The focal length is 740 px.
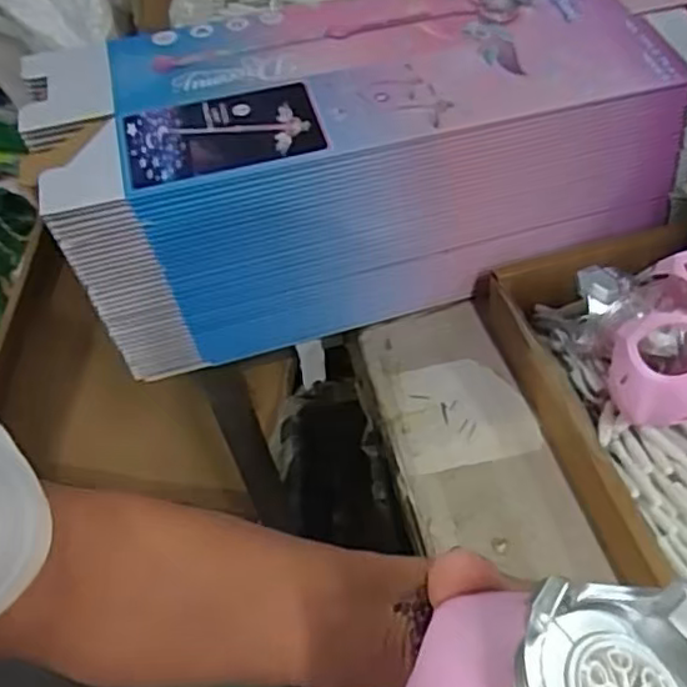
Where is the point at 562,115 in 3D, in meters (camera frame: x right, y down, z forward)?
(0.161, -0.167, 0.529)

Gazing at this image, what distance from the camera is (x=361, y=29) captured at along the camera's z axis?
0.600m

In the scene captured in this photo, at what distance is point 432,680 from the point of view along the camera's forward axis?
8.59 inches

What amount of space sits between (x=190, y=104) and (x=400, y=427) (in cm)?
28.4

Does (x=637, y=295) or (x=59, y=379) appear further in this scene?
(x=59, y=379)

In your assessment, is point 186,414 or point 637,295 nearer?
point 637,295

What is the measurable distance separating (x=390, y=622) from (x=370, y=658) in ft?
0.074

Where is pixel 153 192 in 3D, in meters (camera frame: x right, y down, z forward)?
(-0.124, -0.100, 0.500)

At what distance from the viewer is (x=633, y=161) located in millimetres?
581

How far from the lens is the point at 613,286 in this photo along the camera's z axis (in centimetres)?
46.8

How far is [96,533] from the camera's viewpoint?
354 millimetres

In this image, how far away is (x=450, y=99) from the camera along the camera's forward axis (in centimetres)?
53.3

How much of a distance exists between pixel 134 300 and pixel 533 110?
0.319 m

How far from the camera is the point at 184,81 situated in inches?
22.30

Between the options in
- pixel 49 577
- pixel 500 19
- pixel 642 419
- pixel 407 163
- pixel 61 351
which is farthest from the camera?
pixel 61 351

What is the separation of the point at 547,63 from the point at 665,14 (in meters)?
0.118

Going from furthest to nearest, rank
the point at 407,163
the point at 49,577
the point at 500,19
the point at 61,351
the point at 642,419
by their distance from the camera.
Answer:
the point at 61,351, the point at 500,19, the point at 407,163, the point at 642,419, the point at 49,577

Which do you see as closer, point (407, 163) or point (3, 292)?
point (407, 163)

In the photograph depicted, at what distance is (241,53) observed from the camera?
1.918 ft

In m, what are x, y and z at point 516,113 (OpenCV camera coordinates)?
(0.125, -0.165, 0.519)

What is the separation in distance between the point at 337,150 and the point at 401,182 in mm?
56

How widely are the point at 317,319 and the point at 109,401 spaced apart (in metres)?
0.494

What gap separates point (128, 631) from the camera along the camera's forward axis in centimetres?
35.4
